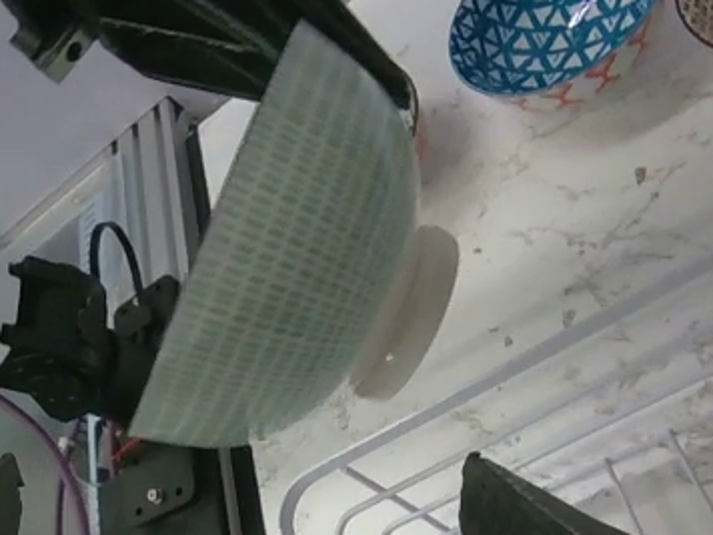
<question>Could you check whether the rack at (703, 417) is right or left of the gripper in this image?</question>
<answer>Right.</answer>
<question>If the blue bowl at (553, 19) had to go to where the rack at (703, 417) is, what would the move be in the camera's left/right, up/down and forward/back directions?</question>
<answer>Right: 0.025 m / down: 0.230 m / back: 0.110 m.</answer>
